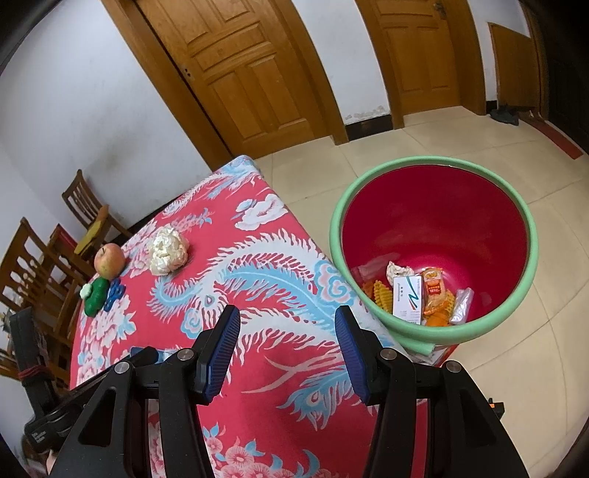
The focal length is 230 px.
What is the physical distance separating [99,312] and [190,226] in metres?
0.273

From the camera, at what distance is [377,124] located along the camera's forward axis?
1.294 m

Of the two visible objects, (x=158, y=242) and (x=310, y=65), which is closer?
(x=158, y=242)

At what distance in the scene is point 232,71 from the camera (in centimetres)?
117.5

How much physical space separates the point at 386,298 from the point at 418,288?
2.39 inches

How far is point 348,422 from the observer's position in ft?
0.360

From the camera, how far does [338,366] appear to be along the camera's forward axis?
137mm

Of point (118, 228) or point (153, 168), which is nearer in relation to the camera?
point (153, 168)

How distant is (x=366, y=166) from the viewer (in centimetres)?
117.6

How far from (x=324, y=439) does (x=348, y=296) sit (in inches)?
4.18

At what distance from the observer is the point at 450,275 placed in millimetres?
362

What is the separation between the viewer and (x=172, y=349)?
203mm

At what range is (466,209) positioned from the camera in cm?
26.1

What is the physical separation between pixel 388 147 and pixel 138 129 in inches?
66.63

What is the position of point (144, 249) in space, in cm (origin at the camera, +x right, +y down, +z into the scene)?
(-28.0, -0.5, 37.8)

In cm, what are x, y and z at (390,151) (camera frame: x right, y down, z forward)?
(60.7, -60.8, 118.3)

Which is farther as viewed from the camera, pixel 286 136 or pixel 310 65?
pixel 286 136
